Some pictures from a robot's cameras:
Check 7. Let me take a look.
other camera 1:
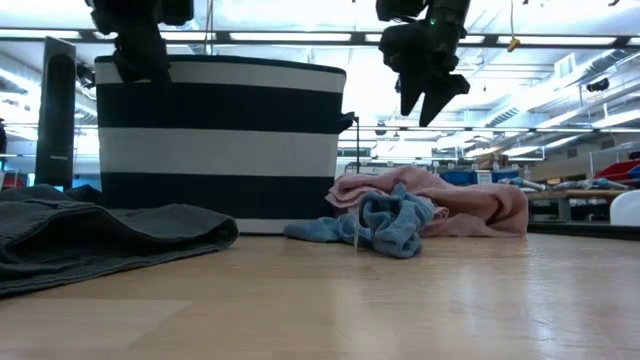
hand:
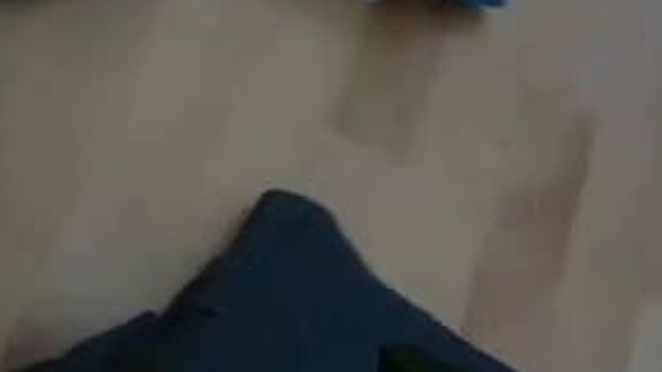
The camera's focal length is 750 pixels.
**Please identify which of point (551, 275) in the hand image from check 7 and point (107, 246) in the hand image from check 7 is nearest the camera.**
I'd say point (107, 246) in the hand image from check 7.

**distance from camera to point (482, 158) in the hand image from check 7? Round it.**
The depth is 14 in.

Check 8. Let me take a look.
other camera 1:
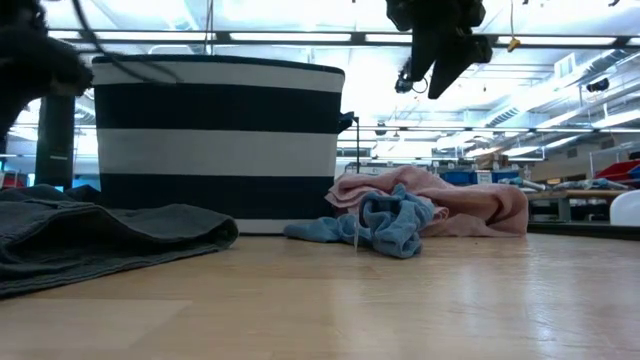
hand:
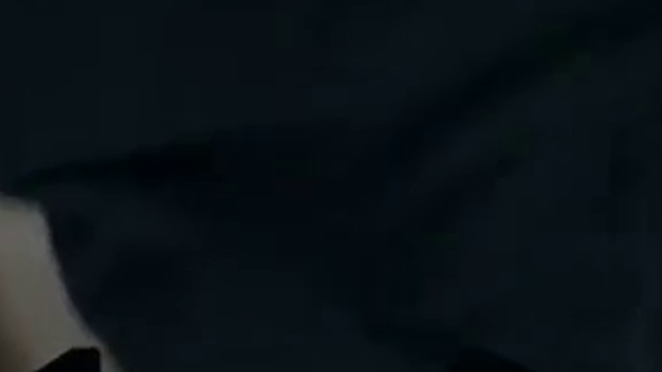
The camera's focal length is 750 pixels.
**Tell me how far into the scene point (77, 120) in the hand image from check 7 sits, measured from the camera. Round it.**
I'd estimate 11 in.

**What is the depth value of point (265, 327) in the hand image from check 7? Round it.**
Roughly 10 in.

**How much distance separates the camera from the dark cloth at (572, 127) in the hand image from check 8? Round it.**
That's 6 in.

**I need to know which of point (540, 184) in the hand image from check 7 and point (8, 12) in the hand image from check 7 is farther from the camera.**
I think point (540, 184) in the hand image from check 7.

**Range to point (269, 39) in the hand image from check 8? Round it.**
The depth is 6 in.

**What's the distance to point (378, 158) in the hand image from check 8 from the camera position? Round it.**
6 in, roughly.

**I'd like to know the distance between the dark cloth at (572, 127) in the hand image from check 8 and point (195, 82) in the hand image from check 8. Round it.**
About 3 in apart.

